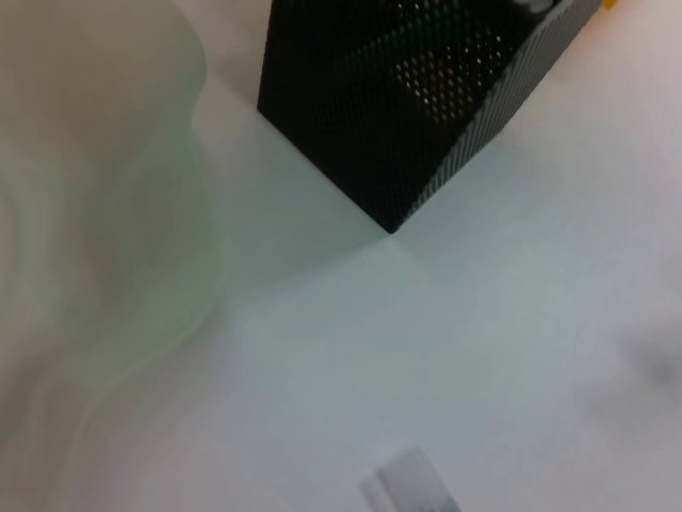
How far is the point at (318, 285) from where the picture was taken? 234 mm.
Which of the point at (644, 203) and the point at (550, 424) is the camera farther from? The point at (644, 203).
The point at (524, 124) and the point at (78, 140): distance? 180 mm.
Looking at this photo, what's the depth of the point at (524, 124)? 281 mm.
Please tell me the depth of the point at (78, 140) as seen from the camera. 227 mm.
